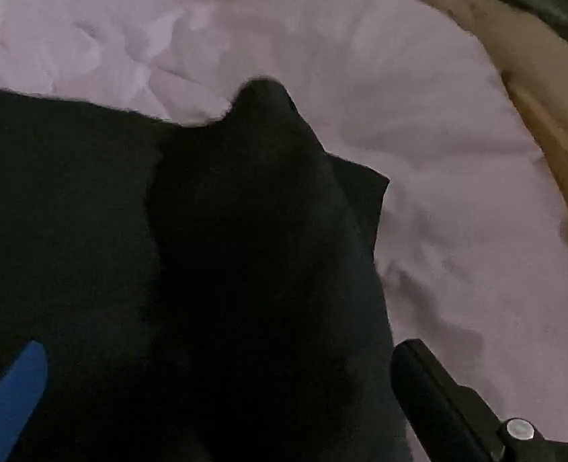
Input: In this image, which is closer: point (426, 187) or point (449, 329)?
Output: I'd say point (449, 329).
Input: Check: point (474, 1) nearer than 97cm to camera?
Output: yes
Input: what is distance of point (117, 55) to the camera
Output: Around 45.1cm.
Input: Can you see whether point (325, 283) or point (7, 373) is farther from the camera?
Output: point (325, 283)
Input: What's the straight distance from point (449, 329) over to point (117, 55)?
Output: Around 47.1cm, point to point.
